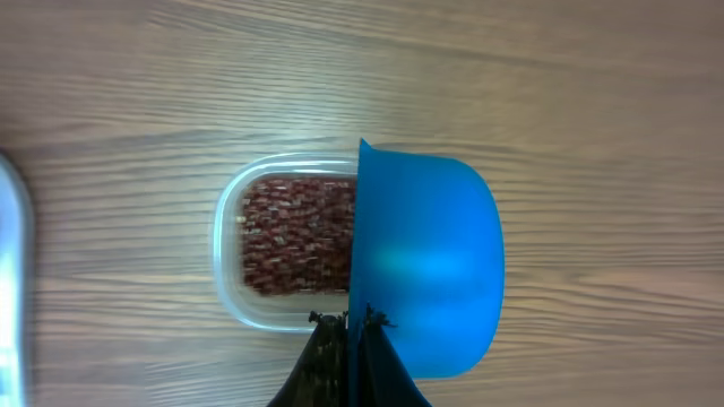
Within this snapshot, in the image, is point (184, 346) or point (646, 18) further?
point (646, 18)

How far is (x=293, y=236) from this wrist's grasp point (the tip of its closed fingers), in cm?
18.0

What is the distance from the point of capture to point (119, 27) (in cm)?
28.3

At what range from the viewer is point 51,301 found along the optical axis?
284mm

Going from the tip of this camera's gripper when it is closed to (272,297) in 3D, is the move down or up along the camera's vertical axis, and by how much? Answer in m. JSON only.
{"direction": "down", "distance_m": 0.035}

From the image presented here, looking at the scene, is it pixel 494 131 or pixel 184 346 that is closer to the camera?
pixel 184 346

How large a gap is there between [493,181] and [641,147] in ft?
0.54

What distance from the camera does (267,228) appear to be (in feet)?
0.87

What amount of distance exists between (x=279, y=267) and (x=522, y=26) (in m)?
0.30

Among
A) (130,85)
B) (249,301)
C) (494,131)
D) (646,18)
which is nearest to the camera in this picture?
(249,301)

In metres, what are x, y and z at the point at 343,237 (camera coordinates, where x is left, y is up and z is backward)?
(0.012, -0.027, -0.275)

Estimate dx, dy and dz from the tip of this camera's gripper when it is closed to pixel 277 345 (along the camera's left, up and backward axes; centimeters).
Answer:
(7.0, -8.8, -21.9)

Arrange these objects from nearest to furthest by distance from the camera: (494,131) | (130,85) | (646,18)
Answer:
1. (130,85)
2. (494,131)
3. (646,18)

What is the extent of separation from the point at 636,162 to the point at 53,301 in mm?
535

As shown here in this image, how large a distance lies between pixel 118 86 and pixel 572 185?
40.8 cm

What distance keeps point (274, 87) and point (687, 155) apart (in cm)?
41.6

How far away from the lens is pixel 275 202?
0.866ft

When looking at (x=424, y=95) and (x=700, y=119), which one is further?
(x=700, y=119)

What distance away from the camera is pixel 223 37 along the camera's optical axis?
296 millimetres

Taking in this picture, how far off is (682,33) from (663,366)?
34.2 centimetres

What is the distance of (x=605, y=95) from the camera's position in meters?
0.35

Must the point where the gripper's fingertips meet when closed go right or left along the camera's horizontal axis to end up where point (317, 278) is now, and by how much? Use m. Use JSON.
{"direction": "left", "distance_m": 0.031}

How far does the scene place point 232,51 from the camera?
0.30 m

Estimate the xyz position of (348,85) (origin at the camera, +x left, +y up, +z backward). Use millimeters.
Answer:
(9, 100, -314)

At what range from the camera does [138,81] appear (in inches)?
11.30

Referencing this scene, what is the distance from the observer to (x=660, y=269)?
0.37 meters

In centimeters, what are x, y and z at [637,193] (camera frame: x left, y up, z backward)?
(-27.9, 0.8, -36.5)
